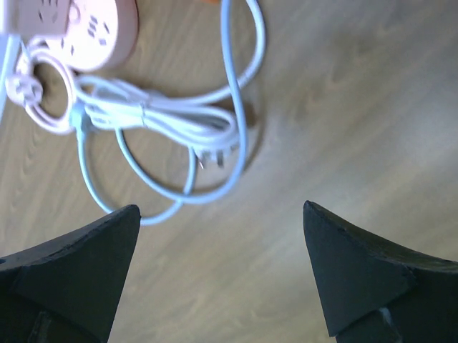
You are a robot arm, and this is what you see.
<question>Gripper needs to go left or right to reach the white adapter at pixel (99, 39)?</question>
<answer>Confirmed: left.</answer>
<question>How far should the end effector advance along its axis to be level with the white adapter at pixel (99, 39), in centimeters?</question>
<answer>It's 18.4 cm.</answer>
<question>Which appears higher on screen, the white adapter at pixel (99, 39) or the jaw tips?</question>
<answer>In the frame, the white adapter at pixel (99, 39) appears higher than the jaw tips.</answer>
